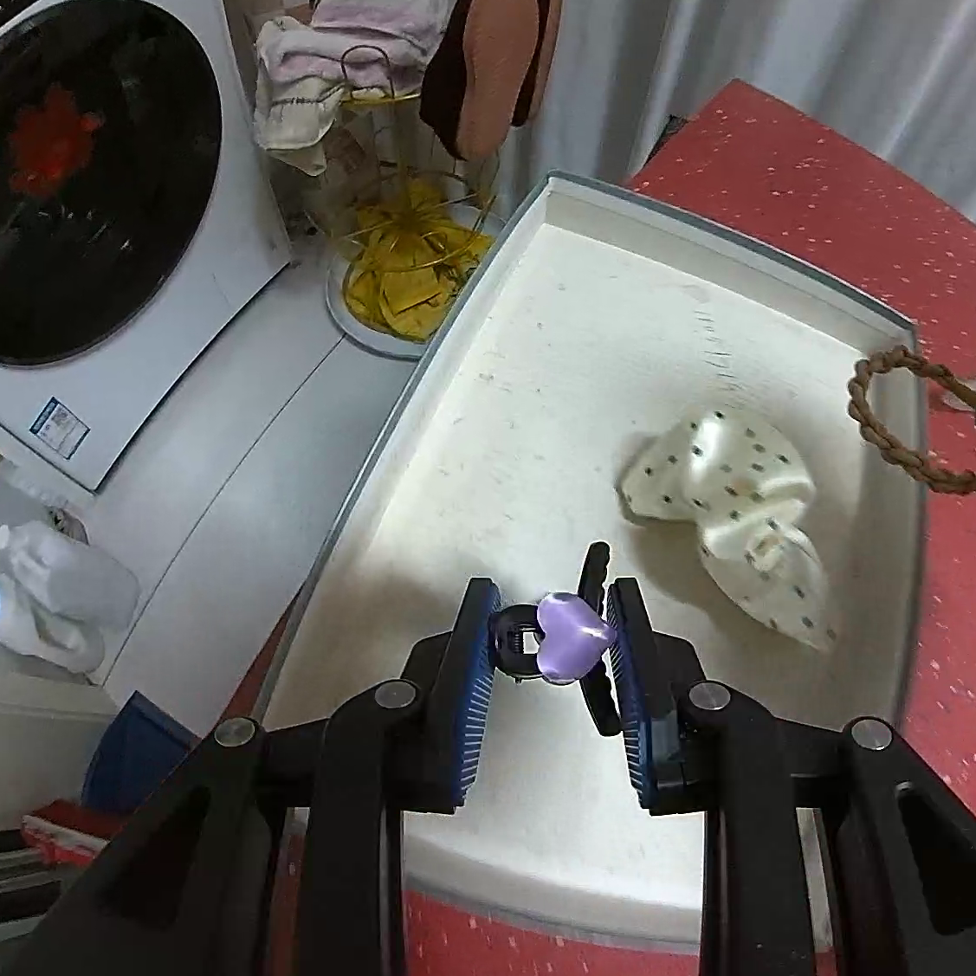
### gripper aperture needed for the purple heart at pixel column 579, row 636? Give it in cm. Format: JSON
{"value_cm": 1.6}

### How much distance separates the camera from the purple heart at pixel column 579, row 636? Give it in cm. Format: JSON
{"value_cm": 10.4}

